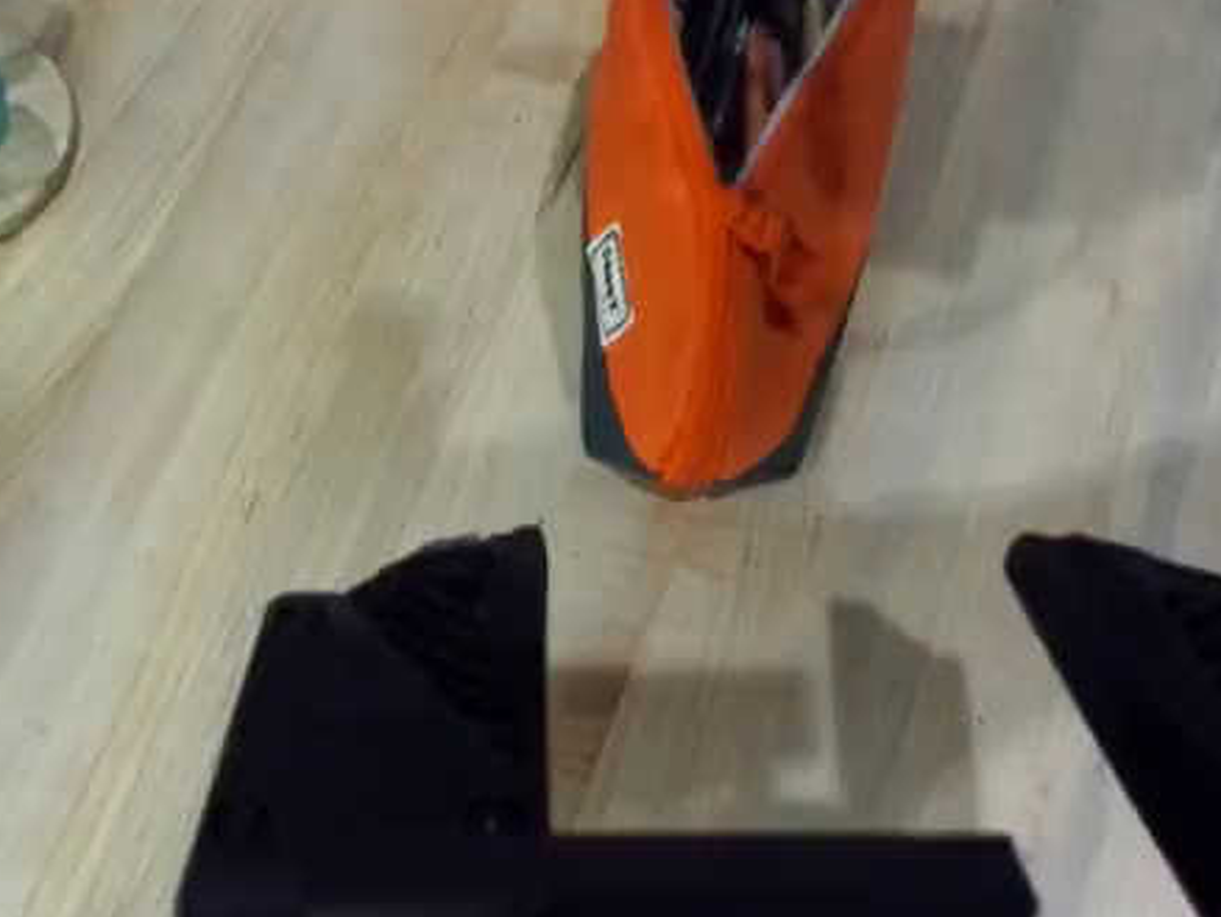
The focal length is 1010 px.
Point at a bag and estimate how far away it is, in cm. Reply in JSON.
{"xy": [728, 243], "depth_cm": 28.2}
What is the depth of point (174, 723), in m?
0.34
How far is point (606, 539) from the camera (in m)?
0.36
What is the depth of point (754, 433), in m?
0.32
